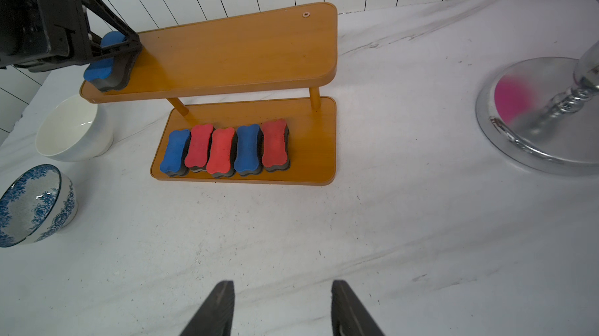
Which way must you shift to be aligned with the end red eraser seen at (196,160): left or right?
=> Left.
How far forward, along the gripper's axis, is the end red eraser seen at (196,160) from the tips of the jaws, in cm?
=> 23.7cm.
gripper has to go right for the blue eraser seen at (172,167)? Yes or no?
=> No.
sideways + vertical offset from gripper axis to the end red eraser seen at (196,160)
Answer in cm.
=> Left: 13.0cm, down: 5.2cm.
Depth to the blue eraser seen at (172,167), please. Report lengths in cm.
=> 33.6cm.
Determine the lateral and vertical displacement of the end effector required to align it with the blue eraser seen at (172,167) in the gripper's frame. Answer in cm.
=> Left: 16.7cm, down: 6.2cm.
